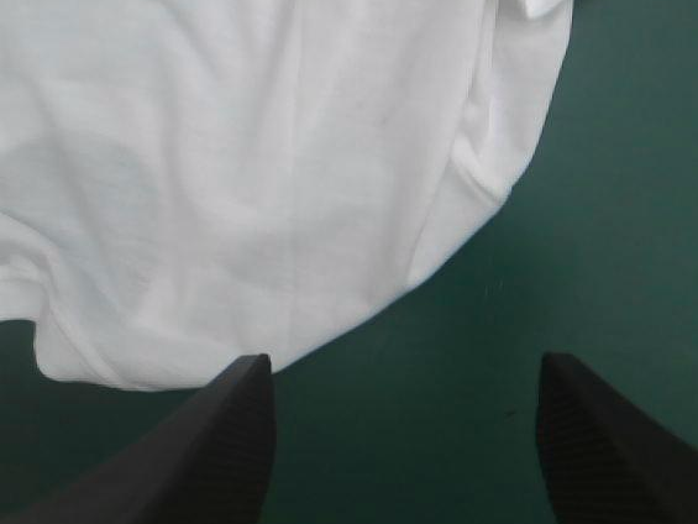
To be in line with the sleeve located at [545, 0], the fingertips should slide 2.3 inches right.
From the hand's current position, the T-shirt located at [248, 153] is to the left.
To be level with the T-shirt located at [248, 153], the gripper must still advance 6.2 inches.
